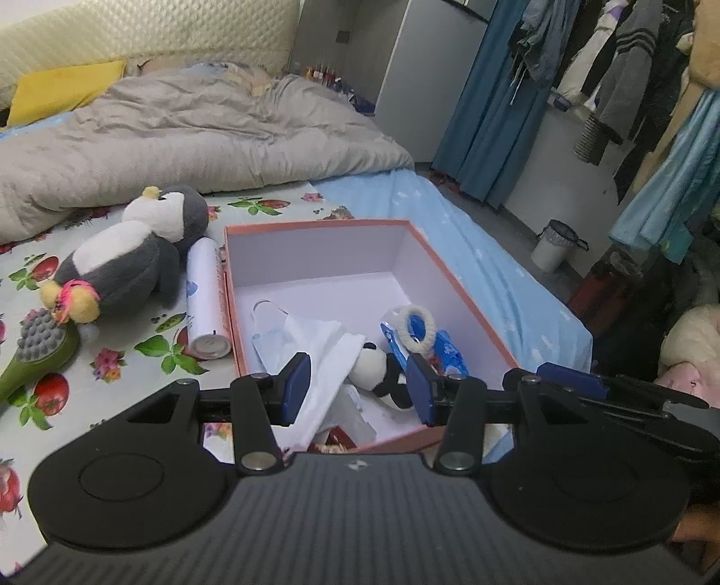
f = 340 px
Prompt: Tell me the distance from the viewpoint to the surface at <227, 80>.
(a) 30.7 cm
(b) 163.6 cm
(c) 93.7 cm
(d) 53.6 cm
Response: (c) 93.7 cm

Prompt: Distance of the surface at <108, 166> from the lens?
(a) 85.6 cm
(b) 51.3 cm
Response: (b) 51.3 cm

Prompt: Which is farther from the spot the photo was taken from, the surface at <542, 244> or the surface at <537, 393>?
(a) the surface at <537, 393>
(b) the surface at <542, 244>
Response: (b) the surface at <542, 244>

